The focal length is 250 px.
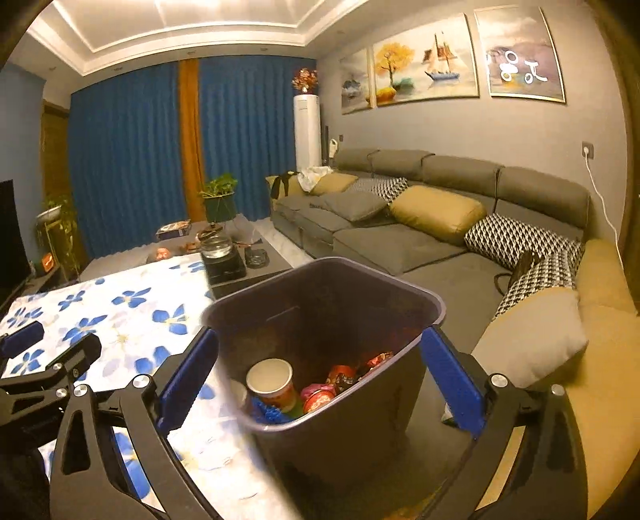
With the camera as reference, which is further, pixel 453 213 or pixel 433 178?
pixel 433 178

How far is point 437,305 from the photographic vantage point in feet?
0.79

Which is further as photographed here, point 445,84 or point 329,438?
point 445,84

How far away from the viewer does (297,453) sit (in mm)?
157

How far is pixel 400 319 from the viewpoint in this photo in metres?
0.30

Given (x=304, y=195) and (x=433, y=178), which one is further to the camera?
(x=304, y=195)

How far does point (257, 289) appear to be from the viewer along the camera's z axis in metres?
0.34

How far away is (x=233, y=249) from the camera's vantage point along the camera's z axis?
1.00 m

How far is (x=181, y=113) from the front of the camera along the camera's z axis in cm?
233.6

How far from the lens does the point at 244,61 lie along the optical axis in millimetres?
2404

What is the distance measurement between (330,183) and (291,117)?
1.50 meters

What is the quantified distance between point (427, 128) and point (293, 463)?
224.8 centimetres

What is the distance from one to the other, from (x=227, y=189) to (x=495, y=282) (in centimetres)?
146.9

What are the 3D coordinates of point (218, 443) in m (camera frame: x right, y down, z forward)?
(-0.093, 0.168, 0.168)

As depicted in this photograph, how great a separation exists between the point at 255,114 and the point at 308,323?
3.26 meters

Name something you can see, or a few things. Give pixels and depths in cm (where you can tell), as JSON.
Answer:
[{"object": "red can", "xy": [318, 400]}, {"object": "blue mesh scrap", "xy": [268, 414]}, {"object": "dark bin", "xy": [432, 308], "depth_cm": 25.0}, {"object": "paper cup", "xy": [270, 380]}, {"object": "grey sofa", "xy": [400, 240], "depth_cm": 134.8}]

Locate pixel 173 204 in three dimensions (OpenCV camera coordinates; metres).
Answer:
(-1.855, -0.734, 2.701)

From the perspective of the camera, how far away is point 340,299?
1.296ft
